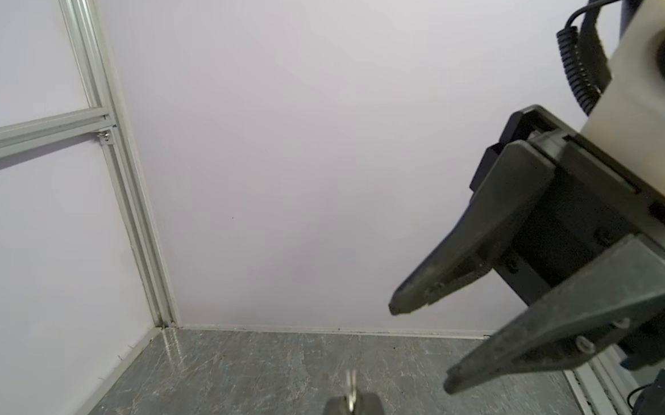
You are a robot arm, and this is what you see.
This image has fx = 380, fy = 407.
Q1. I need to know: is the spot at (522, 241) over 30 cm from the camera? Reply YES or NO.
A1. NO

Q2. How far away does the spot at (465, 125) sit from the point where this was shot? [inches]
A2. 23.3 in

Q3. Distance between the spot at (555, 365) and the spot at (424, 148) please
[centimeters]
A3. 51.3 cm

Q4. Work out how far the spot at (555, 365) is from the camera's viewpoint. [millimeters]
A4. 128 mm

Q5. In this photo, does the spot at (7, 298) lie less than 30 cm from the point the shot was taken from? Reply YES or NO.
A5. NO

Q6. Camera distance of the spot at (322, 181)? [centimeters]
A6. 66.7 cm

